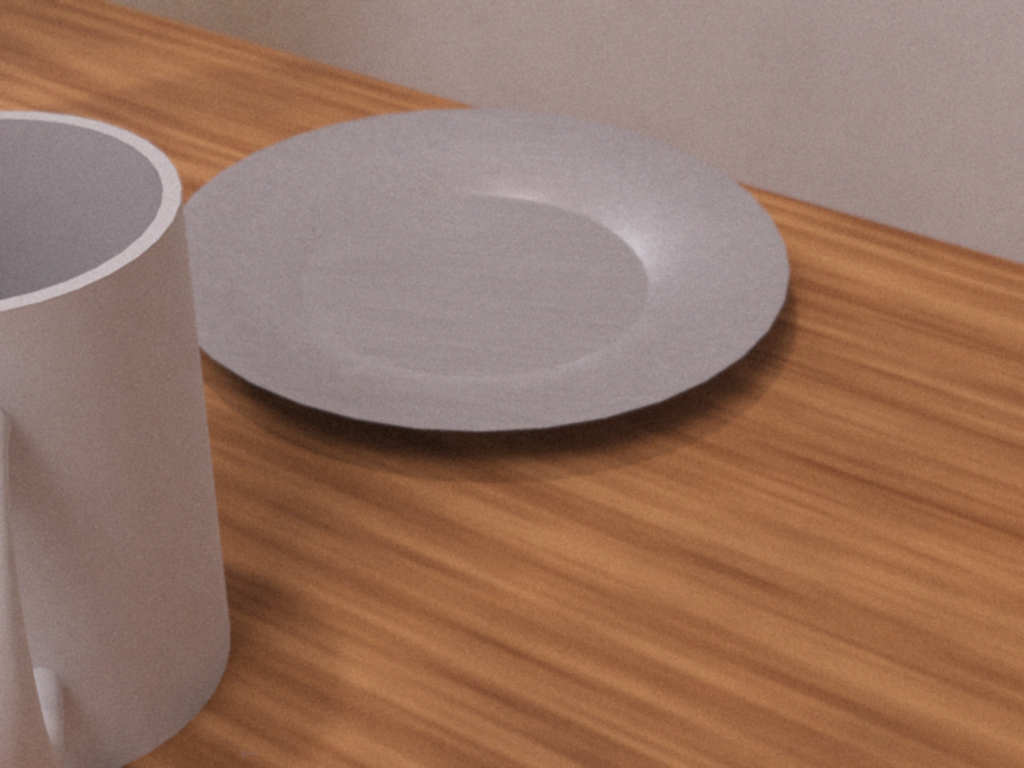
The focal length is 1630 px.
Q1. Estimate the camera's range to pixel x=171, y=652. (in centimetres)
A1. 30.2

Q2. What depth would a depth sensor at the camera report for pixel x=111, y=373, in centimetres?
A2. 26.2

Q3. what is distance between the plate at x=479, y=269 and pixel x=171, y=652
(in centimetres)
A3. 17.5

